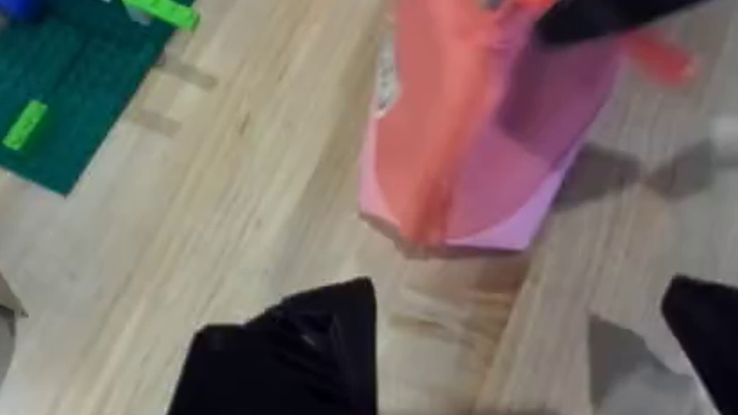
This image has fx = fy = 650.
Along the viewing direction, how far away is the spot at pixel x=52, y=267?
A: 43 centimeters B: 19 centimeters C: 28 centimeters D: 64 centimeters
-> C
From where the camera stands, is the spot at pixel x=724, y=312 or the spot at pixel x=713, y=276 closer?
A: the spot at pixel x=713, y=276 B: the spot at pixel x=724, y=312
-> B
The spot at pixel x=111, y=242 or the spot at pixel x=415, y=194: which one is farther away from the camera?
A: the spot at pixel x=111, y=242 B: the spot at pixel x=415, y=194
-> A
How much distance separates the camera from the spot at pixel x=626, y=158?
A: 54 centimeters B: 30 centimeters
-> B
What's the z-distance of the spot at pixel x=656, y=228 from the camera?
A: 108 centimeters B: 29 centimeters C: 56 centimeters D: 15 centimeters
-> B
Report the point-to-point distance between the spot at pixel x=656, y=228 and the spot at pixel x=724, y=312.
A: 6 centimeters B: 12 centimeters C: 3 centimeters D: 23 centimeters
-> B
Determine the distance from the spot at pixel x=111, y=242 to the spot at pixel x=626, y=158.
A: 24 centimeters B: 37 centimeters
-> A
Between the spot at pixel x=52, y=267 and the spot at pixel x=713, y=276, how far is it?
A: 15 centimeters B: 29 centimeters C: 54 centimeters D: 8 centimeters
-> B
